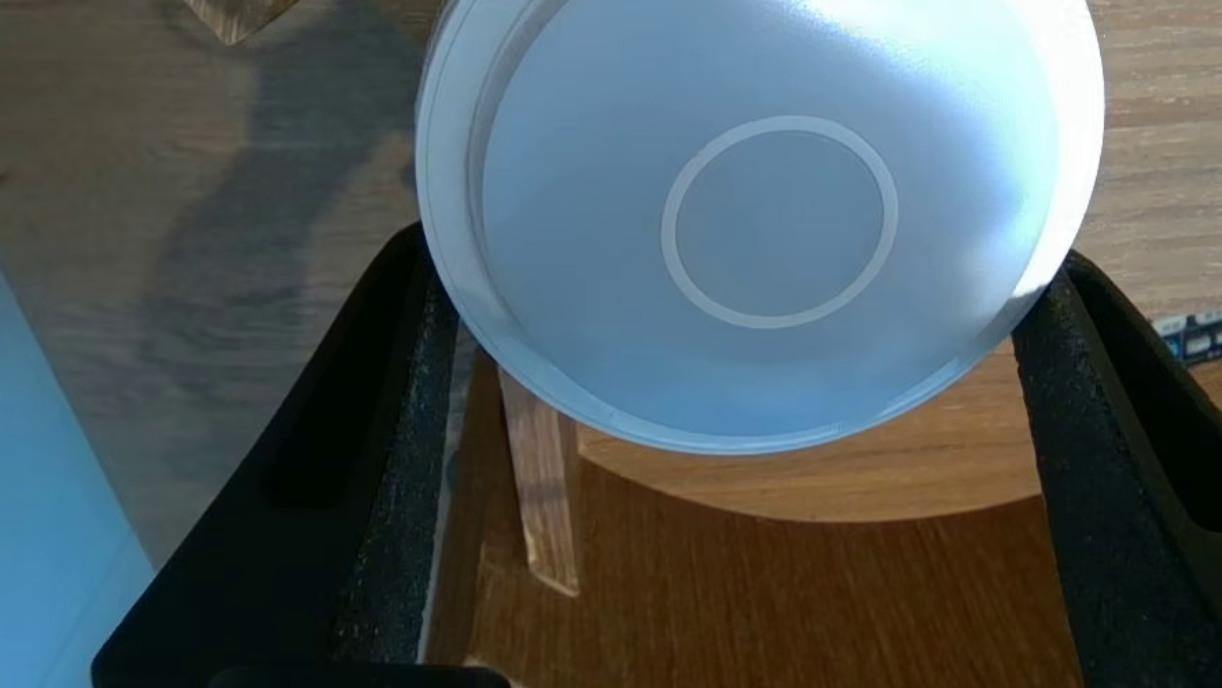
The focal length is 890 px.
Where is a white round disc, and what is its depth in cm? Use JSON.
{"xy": [759, 117], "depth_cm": 9.3}
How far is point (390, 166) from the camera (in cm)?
74.4
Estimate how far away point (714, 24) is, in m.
0.088
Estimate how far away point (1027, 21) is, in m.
0.093
